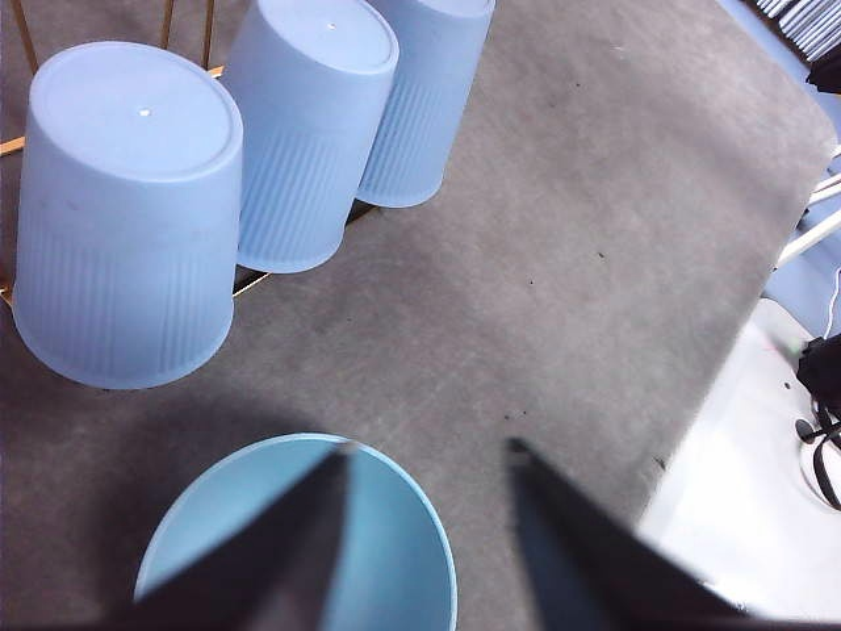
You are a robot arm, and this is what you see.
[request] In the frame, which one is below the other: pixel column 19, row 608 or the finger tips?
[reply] pixel column 19, row 608
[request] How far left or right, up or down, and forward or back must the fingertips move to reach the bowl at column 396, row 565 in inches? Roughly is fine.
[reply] left 1in / down 5in / forward 4in
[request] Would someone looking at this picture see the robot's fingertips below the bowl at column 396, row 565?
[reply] no
